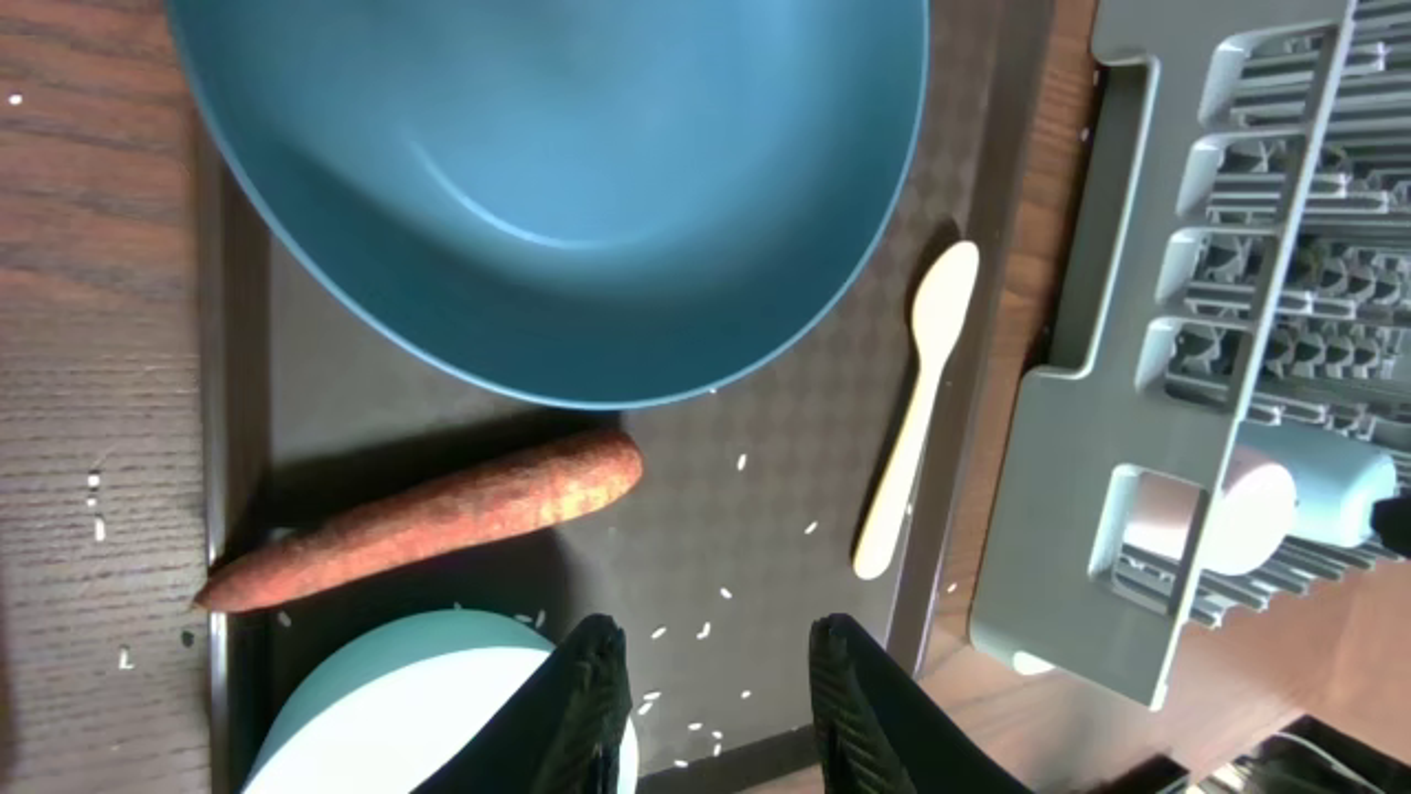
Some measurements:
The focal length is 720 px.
The carrot: how wide, in meters? Answer in JSON.

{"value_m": 0.020}

In the actual world, the carrot seen at (525, 492) is how far from the pale-blue bowl seen at (576, 179), in meters? Answer in JSON.

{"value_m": 0.101}

Where along the depth axis is the pale-blue bowl, counting from the camera, in meters? Answer in JSON.

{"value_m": 0.230}

